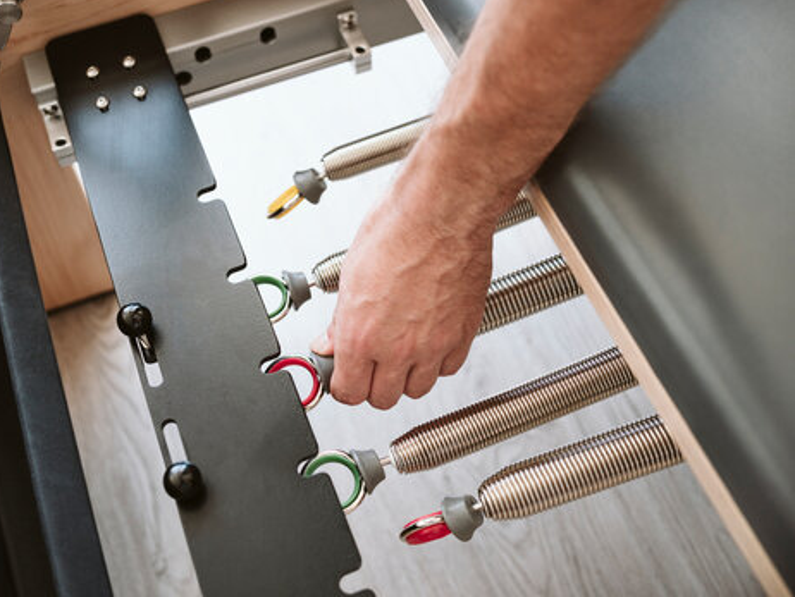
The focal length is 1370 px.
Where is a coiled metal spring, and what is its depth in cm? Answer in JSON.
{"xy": [501, 289], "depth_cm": 104.0}
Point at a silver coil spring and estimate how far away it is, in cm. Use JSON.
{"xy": [511, 412], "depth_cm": 102.6}
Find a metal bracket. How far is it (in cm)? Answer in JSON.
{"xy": [355, 40], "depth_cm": 118.3}
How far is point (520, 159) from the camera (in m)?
0.876
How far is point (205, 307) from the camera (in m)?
0.993
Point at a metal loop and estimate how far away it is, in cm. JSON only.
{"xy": [350, 467], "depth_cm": 97.1}
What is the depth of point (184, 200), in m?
1.043
